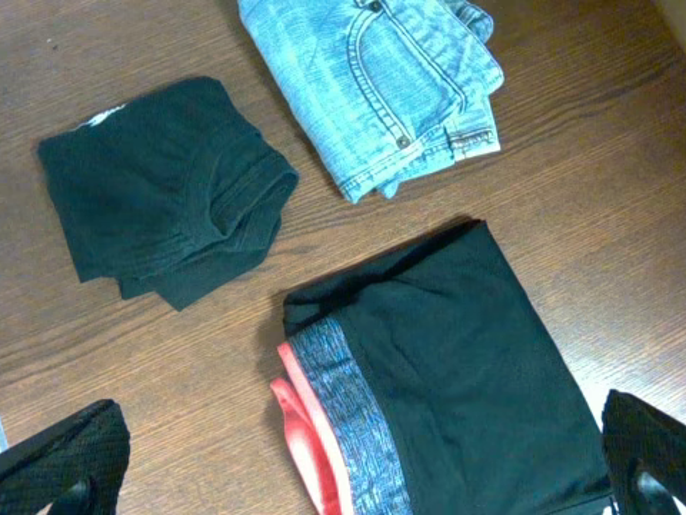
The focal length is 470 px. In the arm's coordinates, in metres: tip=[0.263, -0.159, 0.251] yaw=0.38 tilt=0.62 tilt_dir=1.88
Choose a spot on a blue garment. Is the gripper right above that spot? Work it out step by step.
Blue garment: at (386, 70)
Going straight down, the gripper lands at: (329, 372)
Gap right in the image ~ 0.039 m
Gap up in the image ~ 0.221 m
Image right, in the arm's axes = (cos(yaw), sin(yaw)) = (cos(0.38), sin(0.38)) = (0.929, 0.371)
Image up, in the arm's axes = (-sin(yaw), cos(yaw)) = (-0.371, 0.929)
Move = gap right * image right + gap up * image up = 0.039 * (0.929, 0.371) + 0.221 * (-0.371, 0.929) = (-0.046, 0.220) m
Target = tip + move = (0.263, -0.159) + (-0.046, 0.220) = (0.217, 0.061) m
Length of the move = sqrt((-0.046)**2 + 0.220**2) = 0.225 m
Lined up (within 0.02 m)? 0.225 >= 0.02, so no
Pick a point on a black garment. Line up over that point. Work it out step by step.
Black garment: at (456, 355)
Going straight down, the gripper lands at: (329, 372)
Gap right in the image ~ 0.092 m
Gap up in the image ~ 0.011 m
Image right, in the arm's axes = (cos(yaw), sin(yaw)) = (cos(0.38), sin(0.38)) = (0.929, 0.371)
Image up, in the arm's axes = (-sin(yaw), cos(yaw)) = (-0.371, 0.929)
Move = gap right * image right + gap up * image up = 0.092 * (0.929, 0.371) + 0.011 * (-0.371, 0.929) = (0.081, 0.044) m
Target = tip + move = (0.263, -0.159) + (0.081, 0.044) = (0.344, -0.115) m
Length of the move = sqrt(0.081**2 + 0.044**2) = 0.092 m
Lined up before the move (within 0.02 m)? 0.092 >= 0.02, so no
